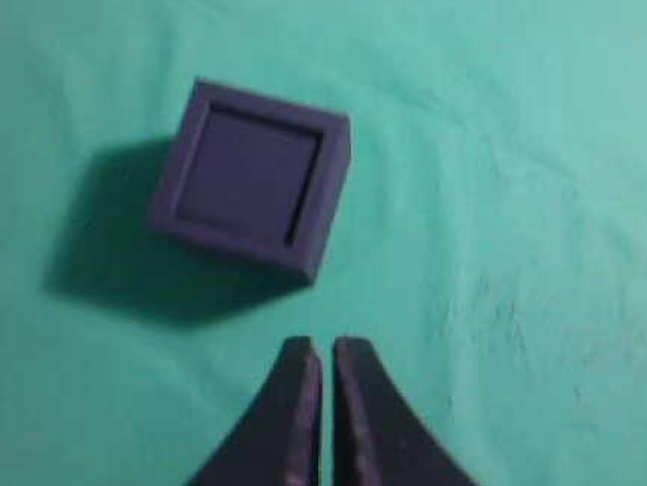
Input: dist point (200, 340) to point (510, 163) in millimeters?
Output: Roughly 208 millimetres in a straight line.
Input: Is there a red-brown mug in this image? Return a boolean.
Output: False
Input: Is there a square inset in view? Return a boolean.
Output: True
